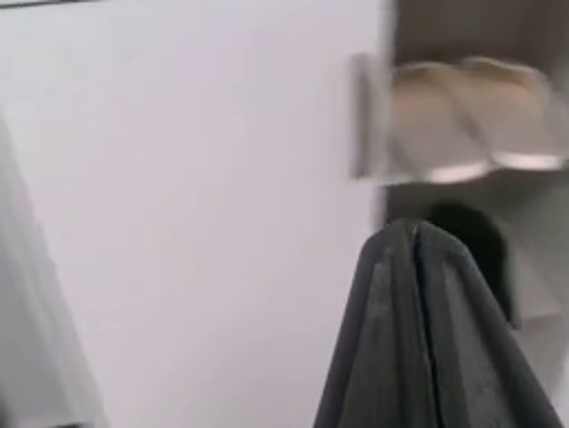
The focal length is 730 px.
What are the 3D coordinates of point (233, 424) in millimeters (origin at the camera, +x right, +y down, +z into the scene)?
(-48, 201, 677)

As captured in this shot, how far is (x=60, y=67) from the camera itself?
17.39 inches

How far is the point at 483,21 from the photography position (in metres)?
0.789

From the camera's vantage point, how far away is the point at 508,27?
0.794m

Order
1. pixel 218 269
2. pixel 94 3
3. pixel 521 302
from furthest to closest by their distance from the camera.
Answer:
pixel 521 302 > pixel 218 269 > pixel 94 3

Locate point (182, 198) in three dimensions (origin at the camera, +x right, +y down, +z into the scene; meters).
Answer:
(-0.069, -0.009, 0.512)

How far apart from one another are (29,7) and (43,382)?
68.9cm

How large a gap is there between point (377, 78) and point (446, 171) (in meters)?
0.162

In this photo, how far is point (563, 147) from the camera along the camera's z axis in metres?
0.640

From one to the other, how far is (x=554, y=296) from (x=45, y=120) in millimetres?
556

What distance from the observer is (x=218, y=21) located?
1.458 ft

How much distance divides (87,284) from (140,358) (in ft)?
0.300

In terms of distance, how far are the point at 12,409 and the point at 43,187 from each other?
63.2 centimetres

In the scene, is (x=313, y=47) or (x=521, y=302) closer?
(x=313, y=47)

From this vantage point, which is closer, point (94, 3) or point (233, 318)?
point (94, 3)

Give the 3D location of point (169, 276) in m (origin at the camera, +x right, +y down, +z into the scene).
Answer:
(-0.085, 0.048, 0.552)

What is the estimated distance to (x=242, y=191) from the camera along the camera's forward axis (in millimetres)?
520

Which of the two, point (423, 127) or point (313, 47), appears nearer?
point (313, 47)

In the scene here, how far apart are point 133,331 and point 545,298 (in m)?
0.460

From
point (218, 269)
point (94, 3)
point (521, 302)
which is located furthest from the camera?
point (521, 302)

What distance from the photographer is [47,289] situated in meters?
0.533

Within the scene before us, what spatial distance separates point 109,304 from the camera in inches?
21.92

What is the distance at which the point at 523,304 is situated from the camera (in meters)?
0.781
